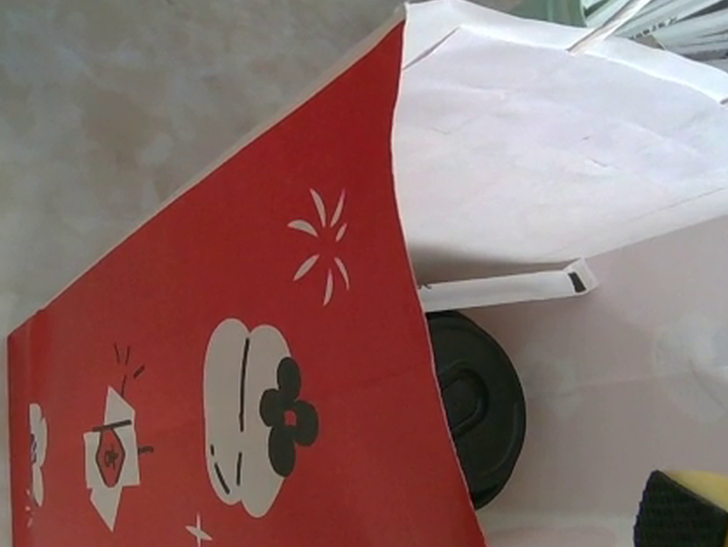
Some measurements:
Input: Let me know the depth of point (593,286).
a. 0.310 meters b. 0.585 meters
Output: a.
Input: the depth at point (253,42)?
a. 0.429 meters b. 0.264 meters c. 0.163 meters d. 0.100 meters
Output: a.
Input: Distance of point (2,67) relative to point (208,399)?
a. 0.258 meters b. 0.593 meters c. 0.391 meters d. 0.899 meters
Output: a.
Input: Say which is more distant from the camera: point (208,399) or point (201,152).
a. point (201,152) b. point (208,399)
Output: a.
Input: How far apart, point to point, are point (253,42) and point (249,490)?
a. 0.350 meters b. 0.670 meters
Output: a.
